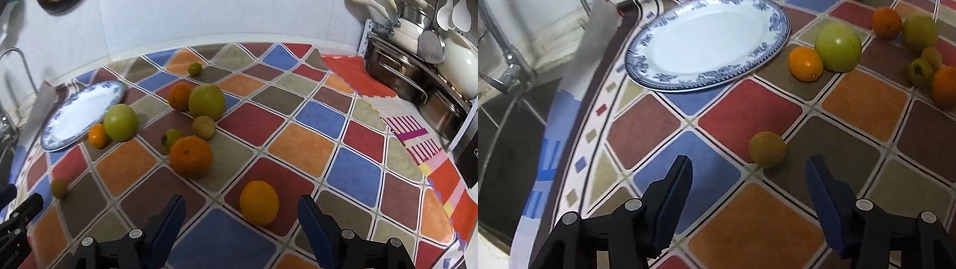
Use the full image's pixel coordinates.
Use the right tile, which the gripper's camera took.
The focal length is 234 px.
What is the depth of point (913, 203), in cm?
12.5
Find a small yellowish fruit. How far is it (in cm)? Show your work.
Position in the image: (767, 149)
Edge pixels: (748, 152), (786, 147)
Apparent span = √((786 − 748)² + (152 − 147)²) = 38 px
Real span ≈ 2.6 cm
Distance from the camera = focal length × real span / apparent span = 234 × 2.6 / 38 = 16.0 cm
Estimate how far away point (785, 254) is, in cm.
12.2
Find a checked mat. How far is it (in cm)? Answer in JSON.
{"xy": [759, 237], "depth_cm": 13.3}
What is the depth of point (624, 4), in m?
0.361
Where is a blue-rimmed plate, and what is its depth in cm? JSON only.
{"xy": [710, 42], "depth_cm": 28.5}
